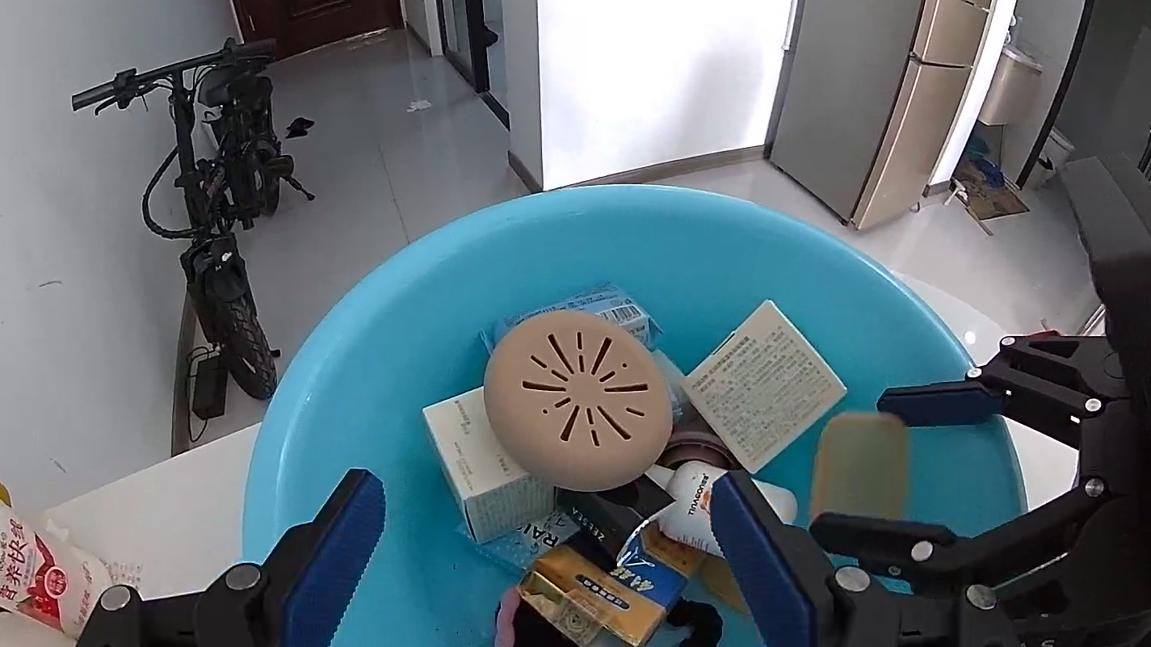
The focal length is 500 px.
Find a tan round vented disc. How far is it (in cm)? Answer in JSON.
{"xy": [577, 396], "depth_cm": 20.2}
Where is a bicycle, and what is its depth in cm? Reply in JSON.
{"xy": [232, 188], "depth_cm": 123.0}
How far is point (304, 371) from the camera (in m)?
0.179
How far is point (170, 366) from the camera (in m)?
1.129
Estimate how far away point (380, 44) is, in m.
2.923
